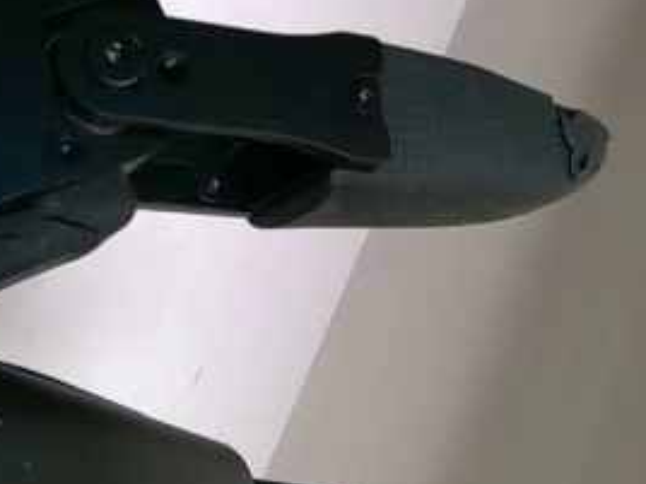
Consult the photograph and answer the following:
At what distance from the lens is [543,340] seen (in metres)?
0.800

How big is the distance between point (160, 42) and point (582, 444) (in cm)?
74.4

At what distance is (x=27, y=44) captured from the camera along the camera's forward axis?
0.082m

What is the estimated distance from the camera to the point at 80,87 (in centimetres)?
8.2

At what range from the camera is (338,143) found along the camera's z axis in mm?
98

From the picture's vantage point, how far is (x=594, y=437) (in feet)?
2.559

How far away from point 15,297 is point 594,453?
0.575m

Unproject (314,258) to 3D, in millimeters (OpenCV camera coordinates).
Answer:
(-7, 10, 601)

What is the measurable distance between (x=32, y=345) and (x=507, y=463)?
0.530 metres

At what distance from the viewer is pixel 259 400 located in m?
0.577

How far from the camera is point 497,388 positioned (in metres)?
0.795

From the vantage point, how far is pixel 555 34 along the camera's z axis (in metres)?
0.869

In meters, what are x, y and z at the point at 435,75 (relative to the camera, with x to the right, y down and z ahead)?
(0.012, -0.019, 0.110)

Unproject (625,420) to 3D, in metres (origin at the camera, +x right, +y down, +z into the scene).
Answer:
(0.230, 0.137, 0.779)

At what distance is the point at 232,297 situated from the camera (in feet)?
1.630

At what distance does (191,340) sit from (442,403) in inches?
14.98
